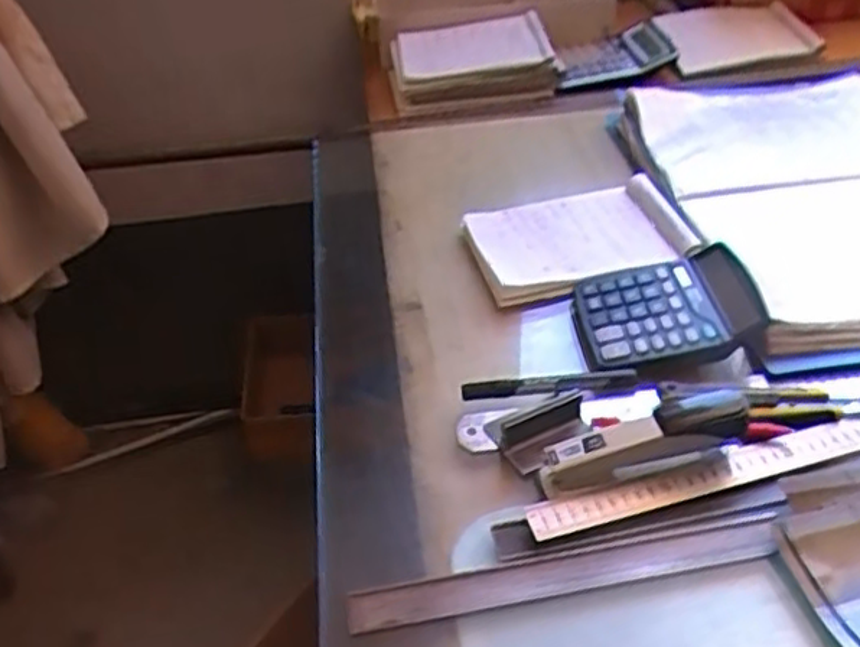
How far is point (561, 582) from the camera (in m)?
0.562
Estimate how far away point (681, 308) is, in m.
0.730
